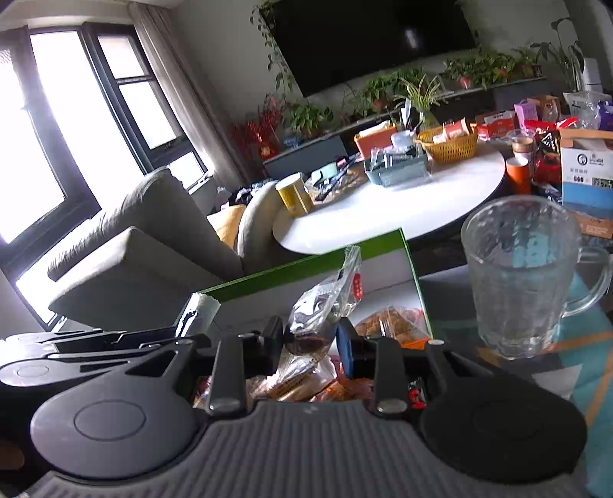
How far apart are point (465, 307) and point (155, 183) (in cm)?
57.3

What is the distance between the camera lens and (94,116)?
4.250ft

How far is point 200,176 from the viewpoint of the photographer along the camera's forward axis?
223.4cm

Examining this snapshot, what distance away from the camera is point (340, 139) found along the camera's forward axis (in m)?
2.11

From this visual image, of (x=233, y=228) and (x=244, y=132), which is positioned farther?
(x=244, y=132)

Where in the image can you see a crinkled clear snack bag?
[326, 307]

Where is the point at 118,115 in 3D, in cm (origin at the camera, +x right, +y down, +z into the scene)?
(-130.3, -95.8, 145.6)

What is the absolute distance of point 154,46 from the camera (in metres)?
1.60

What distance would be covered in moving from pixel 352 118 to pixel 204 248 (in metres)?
1.99

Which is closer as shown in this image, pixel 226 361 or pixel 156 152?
pixel 226 361

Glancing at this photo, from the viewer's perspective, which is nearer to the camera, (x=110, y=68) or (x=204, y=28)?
(x=110, y=68)

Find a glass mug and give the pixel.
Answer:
[525,276]

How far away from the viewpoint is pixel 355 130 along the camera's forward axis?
2.07m

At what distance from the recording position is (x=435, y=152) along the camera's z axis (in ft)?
2.41

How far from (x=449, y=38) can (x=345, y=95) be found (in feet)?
3.56

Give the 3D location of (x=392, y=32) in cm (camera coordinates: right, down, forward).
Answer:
(66.5, -178.7, 169.8)

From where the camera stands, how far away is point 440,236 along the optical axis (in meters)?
0.53

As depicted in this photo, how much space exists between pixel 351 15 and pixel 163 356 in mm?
2535

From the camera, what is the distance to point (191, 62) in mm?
1928
